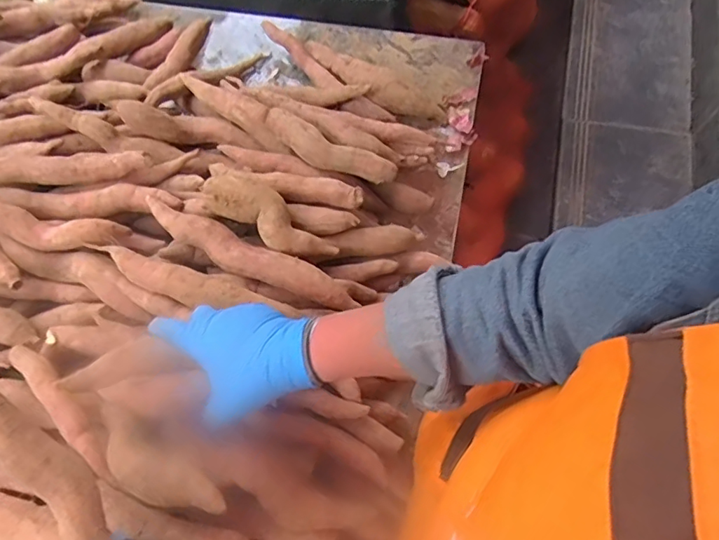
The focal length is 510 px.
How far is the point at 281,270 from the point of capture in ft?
1.756

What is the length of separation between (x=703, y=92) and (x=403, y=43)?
1.148m

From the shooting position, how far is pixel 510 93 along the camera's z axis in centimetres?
148.6

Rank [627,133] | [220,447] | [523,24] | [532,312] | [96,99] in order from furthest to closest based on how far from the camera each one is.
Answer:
[627,133], [523,24], [96,99], [220,447], [532,312]

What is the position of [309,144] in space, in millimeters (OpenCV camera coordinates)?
(-61, -152, 619)

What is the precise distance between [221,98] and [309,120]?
128 mm

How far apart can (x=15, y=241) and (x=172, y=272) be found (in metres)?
0.198

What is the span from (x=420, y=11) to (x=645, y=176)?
78.7 centimetres

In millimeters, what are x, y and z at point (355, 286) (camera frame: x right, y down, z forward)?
(-4, 19, 594)

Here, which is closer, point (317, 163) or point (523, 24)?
point (317, 163)

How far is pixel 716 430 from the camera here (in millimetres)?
158

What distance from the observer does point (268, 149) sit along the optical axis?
66.3cm

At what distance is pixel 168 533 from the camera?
1.495 feet

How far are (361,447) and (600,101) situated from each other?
1380 millimetres

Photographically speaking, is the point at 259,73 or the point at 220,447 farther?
the point at 259,73

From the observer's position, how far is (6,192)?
0.603 meters

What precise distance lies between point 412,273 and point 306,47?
394mm

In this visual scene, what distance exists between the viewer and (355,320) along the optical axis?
0.404 meters

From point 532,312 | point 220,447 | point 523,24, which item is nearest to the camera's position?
point 532,312

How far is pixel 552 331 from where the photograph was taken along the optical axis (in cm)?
30.8

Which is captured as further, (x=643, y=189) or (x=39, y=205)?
(x=643, y=189)

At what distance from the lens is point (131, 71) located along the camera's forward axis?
0.717 metres

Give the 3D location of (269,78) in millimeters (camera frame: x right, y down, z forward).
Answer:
(-136, -288, 773)
